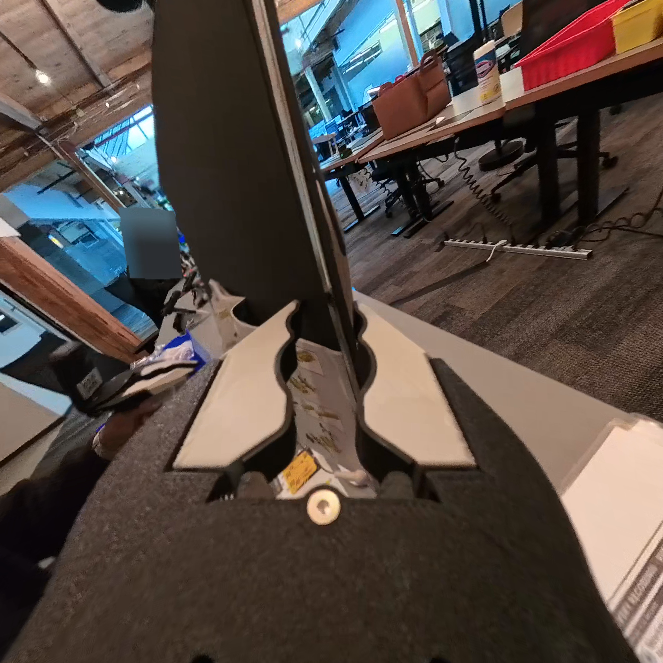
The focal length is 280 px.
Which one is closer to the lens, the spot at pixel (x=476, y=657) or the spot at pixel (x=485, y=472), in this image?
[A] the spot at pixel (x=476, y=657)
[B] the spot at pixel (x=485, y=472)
A
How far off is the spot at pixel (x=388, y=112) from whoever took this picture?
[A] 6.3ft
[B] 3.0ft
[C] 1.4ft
A
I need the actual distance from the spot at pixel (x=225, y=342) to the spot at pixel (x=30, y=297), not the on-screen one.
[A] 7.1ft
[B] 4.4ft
A
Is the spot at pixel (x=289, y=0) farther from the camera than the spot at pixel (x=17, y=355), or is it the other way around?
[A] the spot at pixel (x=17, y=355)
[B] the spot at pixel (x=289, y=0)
B
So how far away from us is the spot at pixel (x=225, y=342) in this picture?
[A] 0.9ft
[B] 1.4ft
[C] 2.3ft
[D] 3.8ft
A
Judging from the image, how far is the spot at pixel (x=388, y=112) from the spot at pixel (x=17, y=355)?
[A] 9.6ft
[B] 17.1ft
B
